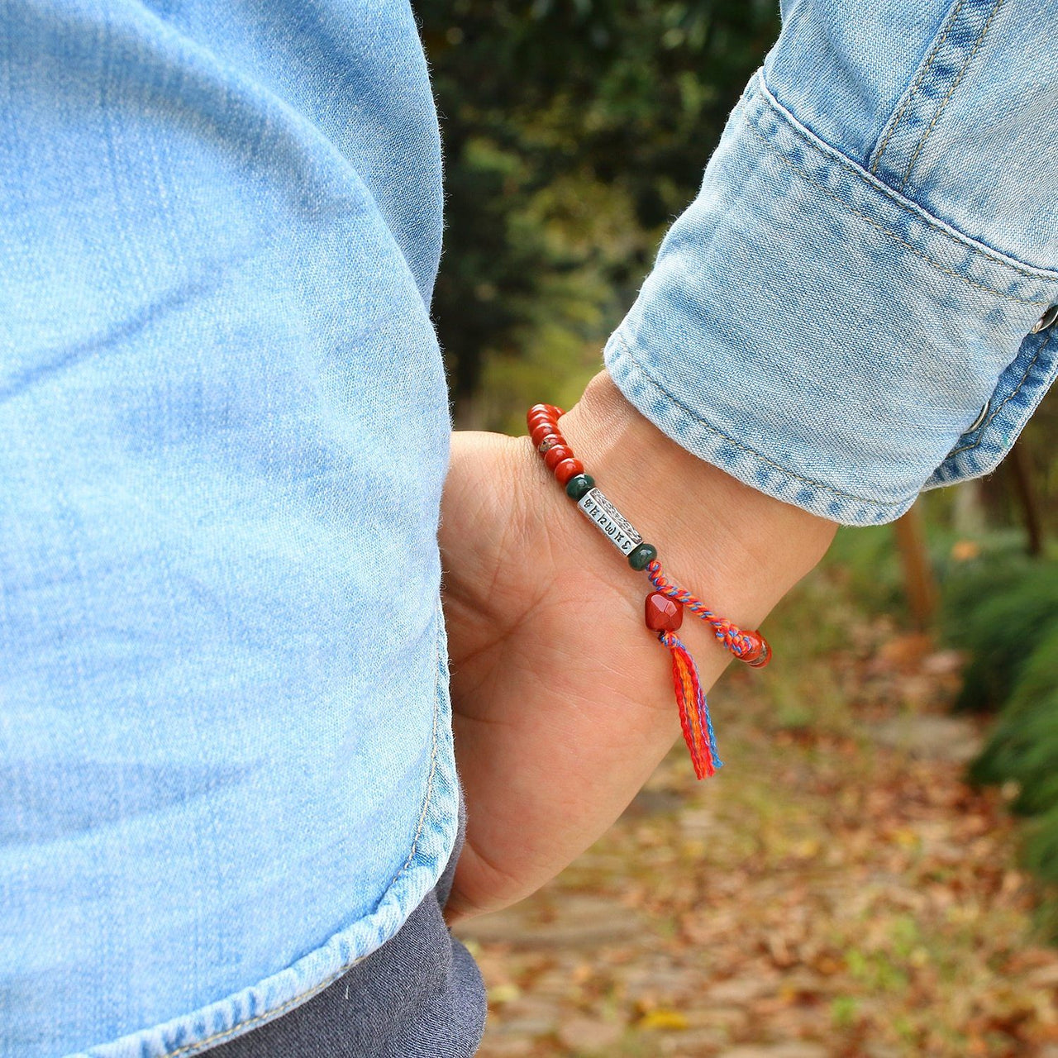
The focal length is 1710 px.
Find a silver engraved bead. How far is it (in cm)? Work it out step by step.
Location: (609, 521)
Edges: (584, 493), (635, 548)
Span in pixels = √((635 − 584)² + (548 − 493)²) = 75 px
Physical span ≈ 1.9 cm
Depth = focal length × physical span / span in pixels = 1710 × 1.9 / 75 = 43.3 cm
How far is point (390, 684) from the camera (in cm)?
36.0
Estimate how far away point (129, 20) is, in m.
0.334
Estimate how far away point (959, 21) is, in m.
0.368
